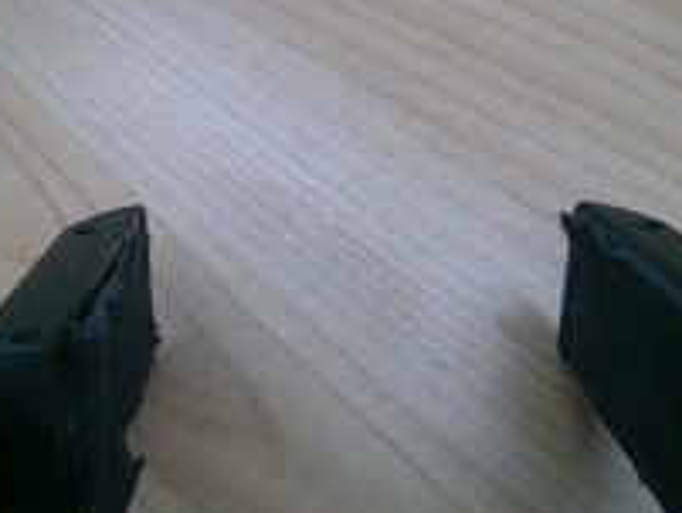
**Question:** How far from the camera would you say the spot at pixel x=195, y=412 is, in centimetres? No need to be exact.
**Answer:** It's about 11 centimetres away.

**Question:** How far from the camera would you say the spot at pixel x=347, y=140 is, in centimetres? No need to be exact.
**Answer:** It's about 13 centimetres away.

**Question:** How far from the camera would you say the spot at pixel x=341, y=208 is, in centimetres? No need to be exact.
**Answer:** It's about 12 centimetres away.

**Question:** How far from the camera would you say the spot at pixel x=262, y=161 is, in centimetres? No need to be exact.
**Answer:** It's about 12 centimetres away.

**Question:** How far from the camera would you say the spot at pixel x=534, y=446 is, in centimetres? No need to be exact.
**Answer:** It's about 11 centimetres away.

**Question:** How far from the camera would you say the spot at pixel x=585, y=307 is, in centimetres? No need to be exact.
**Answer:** It's about 9 centimetres away.

